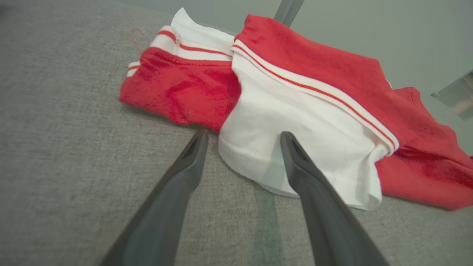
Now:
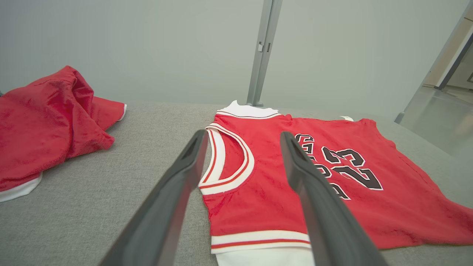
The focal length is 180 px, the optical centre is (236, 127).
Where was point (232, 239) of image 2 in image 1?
out of view
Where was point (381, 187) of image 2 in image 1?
out of view
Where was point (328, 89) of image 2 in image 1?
[378, 42]
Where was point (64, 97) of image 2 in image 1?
out of view
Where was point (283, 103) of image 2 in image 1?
hidden
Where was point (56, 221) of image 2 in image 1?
out of view
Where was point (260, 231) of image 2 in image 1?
out of view
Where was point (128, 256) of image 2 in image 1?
on the gripper
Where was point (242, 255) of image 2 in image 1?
out of view
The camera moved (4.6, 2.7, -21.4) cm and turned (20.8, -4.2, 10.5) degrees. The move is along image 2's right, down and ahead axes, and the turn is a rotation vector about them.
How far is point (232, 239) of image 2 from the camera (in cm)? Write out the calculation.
Same point in image 1: out of view, so can't triangulate
Depth ≈ 18.5 cm
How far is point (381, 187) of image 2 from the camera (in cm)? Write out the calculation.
Same point in image 1: out of view, so can't triangulate
Depth ≈ 27.7 cm
